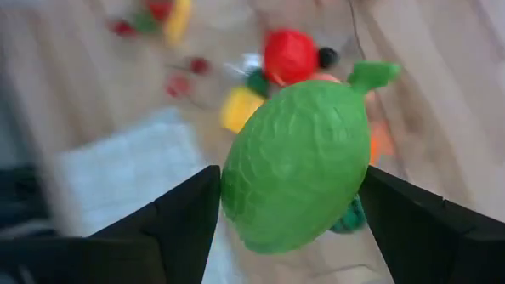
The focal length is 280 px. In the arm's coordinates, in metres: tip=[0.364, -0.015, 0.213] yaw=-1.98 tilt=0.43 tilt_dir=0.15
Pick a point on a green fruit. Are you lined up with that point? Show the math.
Green fruit: pixel (296, 175)
Going straight down, the gripper lands at: (297, 177)
Error right in the image ≈ 0.003 m
Error up in the image ≈ 0.005 m
Image right, in the arm's axes = (cos(yaw), sin(yaw)) = (cos(-1.98), sin(-1.98)) = (-0.398, -0.917)
Image up, in the arm's axes = (-sin(yaw), cos(yaw)) = (0.917, -0.398)
Move = error right · image right + error up · image up = 0.003 · (-0.398, -0.917) + 0.005 · (0.917, -0.398) = (0.003, -0.005) m
Goal = tip + move = (0.364, -0.015) + (0.003, -0.005) = (0.367, -0.020) m
Length of the move = √(0.003² + (-0.005)²) = 0.006 m
Lined up (within 0.02 m)? 0.006 < 0.02, so yes
